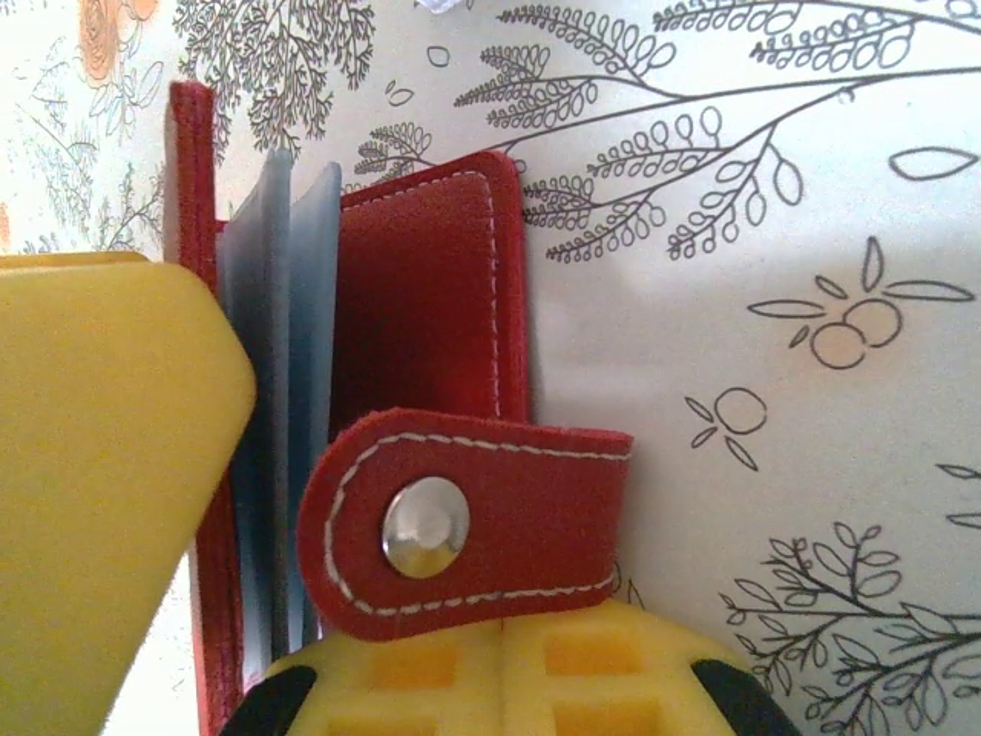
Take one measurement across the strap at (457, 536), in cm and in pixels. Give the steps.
True size ≈ 2.2 cm
Edge pixels: (448, 626), (471, 417)
Apparent size = √((471 − 448)² + (626 − 417)²) = 210 px
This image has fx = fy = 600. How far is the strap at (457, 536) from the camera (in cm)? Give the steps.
Depth = focal length × true size / apparent size = 600 × 2.2 / 210 = 6.3 cm
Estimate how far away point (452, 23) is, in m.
0.09
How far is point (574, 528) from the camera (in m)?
0.07
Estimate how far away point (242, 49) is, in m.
0.13
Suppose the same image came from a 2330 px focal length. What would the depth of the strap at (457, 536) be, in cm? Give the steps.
Depth = focal length × true size / apparent size = 2330 × 2.2 / 210 = 24.4 cm
